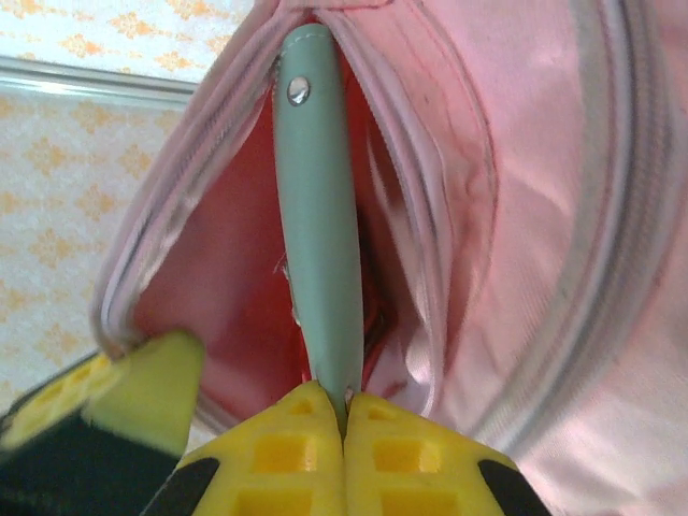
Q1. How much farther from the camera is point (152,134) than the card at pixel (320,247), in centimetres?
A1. 61.9

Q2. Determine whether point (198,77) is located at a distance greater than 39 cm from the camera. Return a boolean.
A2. true

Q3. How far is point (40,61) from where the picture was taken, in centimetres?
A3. 61.7

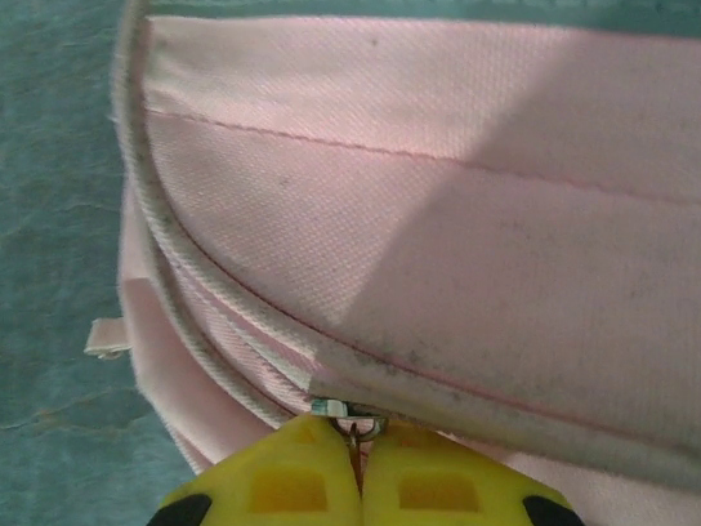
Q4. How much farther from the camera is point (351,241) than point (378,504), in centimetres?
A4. 3.6

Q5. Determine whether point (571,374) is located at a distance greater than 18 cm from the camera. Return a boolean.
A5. false

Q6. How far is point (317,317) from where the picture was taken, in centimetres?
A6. 9.7

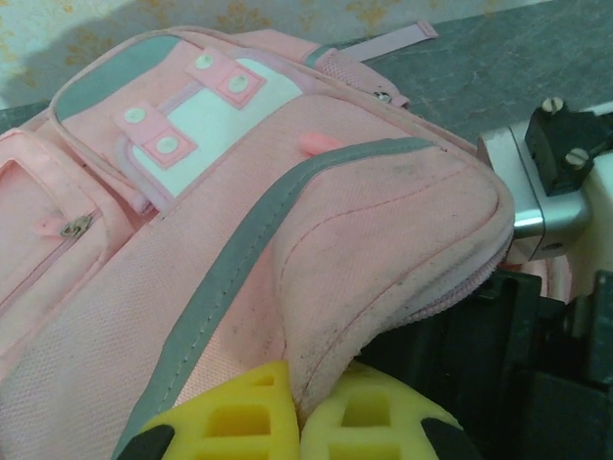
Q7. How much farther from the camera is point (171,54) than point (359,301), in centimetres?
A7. 20.0

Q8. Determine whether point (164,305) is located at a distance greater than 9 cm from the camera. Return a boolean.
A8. true

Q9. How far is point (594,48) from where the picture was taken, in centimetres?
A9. 41.7

